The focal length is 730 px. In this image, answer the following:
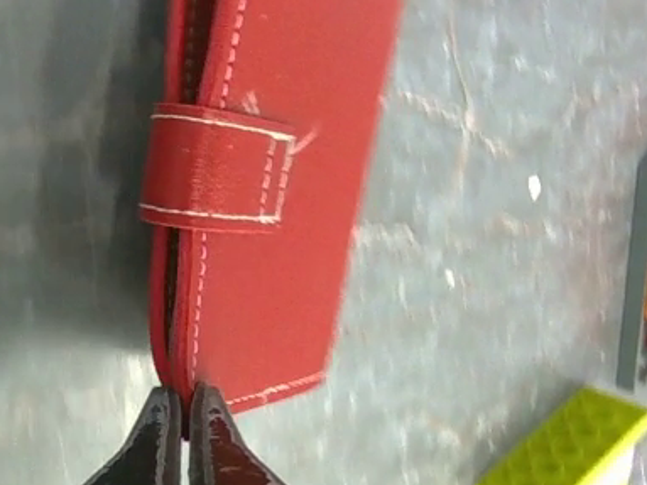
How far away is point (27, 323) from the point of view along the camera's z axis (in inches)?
5.76

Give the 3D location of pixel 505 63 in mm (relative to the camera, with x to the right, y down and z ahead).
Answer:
(57, -57, 257)

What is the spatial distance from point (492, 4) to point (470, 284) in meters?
0.094

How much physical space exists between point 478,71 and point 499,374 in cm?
12.7

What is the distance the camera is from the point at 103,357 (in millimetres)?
163

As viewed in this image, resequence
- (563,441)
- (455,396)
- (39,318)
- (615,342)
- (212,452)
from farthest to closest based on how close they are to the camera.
1. (615,342)
2. (563,441)
3. (455,396)
4. (39,318)
5. (212,452)

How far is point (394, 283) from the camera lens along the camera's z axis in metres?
0.240

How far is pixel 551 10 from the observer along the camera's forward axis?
269 millimetres

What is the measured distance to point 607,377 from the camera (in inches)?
15.76

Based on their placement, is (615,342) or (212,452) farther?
(615,342)

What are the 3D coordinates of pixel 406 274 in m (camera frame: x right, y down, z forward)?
(0.025, 0.011, 0.245)

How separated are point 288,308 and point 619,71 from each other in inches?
8.03

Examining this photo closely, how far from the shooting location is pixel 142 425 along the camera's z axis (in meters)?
0.113

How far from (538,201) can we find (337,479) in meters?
0.131

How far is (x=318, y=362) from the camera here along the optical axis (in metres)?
0.195

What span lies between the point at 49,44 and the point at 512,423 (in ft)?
0.867

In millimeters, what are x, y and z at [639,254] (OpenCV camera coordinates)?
(145, 7, 372)

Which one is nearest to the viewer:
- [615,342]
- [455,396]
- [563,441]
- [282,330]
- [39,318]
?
[39,318]

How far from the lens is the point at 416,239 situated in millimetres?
244

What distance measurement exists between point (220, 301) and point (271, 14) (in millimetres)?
59

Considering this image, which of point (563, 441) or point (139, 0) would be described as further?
point (563, 441)

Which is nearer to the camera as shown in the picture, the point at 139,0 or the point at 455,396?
the point at 139,0

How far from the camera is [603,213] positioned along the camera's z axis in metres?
0.342
